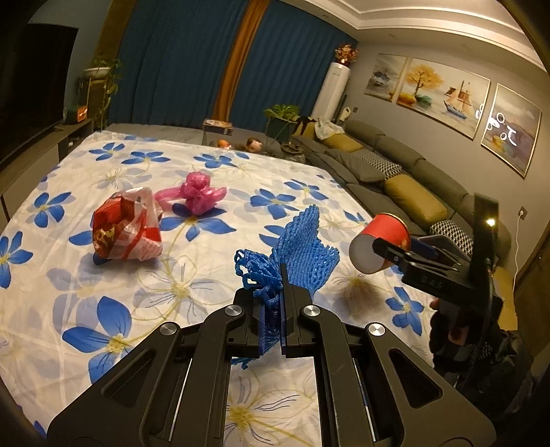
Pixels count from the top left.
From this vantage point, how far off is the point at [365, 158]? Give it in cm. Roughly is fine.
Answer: 203 centimeters from the camera.
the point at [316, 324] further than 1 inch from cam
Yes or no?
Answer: yes
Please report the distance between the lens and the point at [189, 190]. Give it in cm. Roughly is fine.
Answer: Around 28 centimeters.
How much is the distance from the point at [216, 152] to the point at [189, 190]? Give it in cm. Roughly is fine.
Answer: That's roughly 30 centimeters.
